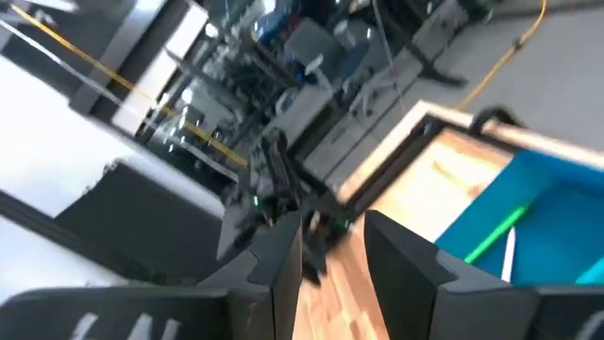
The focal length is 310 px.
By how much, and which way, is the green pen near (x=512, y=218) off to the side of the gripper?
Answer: right 27.9 cm
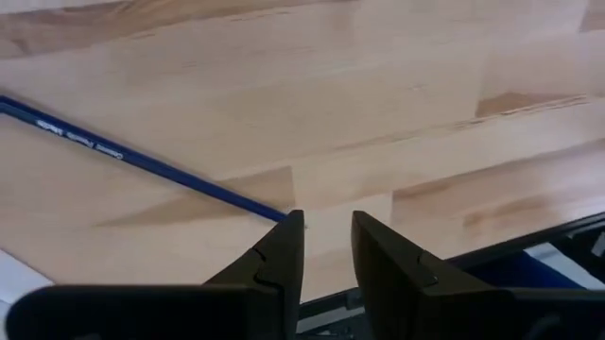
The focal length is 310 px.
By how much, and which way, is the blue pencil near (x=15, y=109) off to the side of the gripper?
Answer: left 13.2 cm
